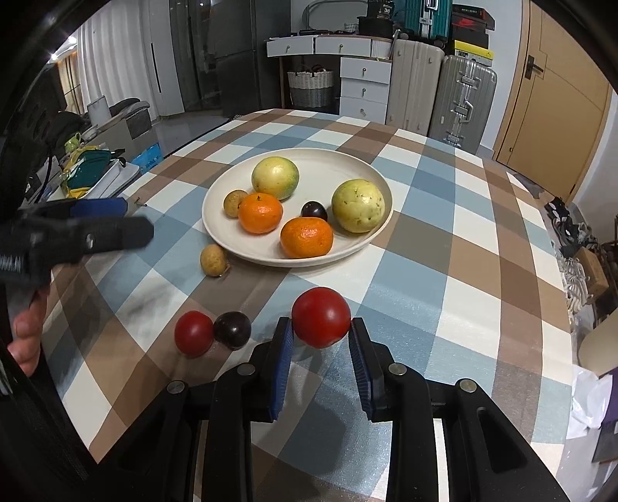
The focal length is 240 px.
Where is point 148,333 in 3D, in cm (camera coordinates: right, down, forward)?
(-14.6, 5.6, 15.7)

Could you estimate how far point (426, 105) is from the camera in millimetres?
1227

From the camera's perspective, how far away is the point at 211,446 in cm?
4.3

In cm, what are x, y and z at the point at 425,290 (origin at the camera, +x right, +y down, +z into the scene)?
(9.2, 2.0, 19.1)

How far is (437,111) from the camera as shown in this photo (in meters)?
1.217

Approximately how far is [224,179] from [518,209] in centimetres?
45.3

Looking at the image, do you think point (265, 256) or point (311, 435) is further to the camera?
point (265, 256)

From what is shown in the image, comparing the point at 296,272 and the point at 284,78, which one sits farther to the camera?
the point at 284,78

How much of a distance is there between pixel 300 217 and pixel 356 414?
0.150 meters

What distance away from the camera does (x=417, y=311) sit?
0.178 m

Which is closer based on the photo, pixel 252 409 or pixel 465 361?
pixel 252 409

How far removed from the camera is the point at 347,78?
4.407 ft

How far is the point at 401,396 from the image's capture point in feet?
0.212

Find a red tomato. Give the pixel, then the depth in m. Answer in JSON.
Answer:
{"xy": [320, 317], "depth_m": 0.112}

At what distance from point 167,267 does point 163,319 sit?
0.059m

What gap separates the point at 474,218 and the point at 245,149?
0.372 metres

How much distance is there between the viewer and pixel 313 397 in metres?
0.138

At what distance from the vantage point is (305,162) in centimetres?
29.5
